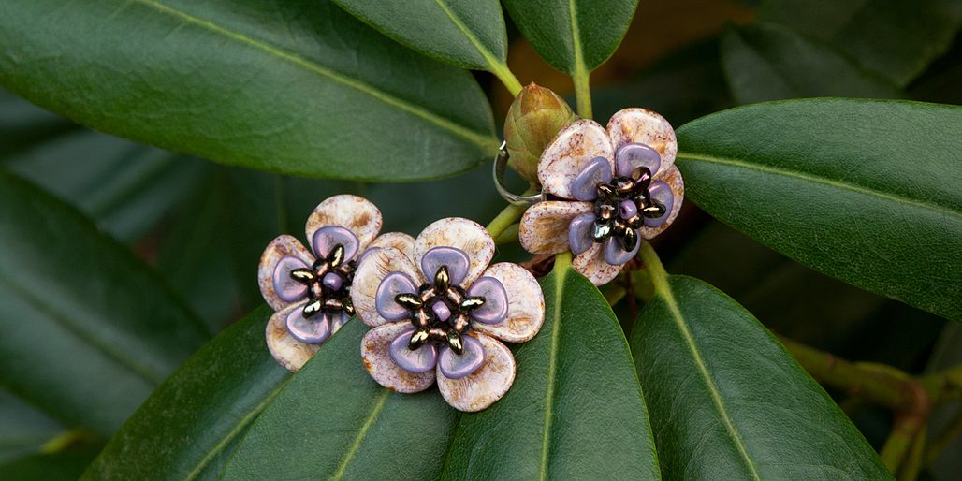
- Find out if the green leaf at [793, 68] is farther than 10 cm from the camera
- yes
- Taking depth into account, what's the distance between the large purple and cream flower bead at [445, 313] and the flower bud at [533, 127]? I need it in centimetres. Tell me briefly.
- roughly 3.7 cm
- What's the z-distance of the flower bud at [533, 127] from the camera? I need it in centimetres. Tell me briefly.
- About 21.8 cm from the camera.
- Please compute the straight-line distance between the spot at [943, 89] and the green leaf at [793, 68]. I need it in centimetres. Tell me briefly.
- Close to 5.8 cm.
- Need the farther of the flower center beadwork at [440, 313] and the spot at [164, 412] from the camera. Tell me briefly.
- The spot at [164, 412] is more distant.
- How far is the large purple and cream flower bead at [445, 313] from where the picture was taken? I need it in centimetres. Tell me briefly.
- 20.9 cm or so.
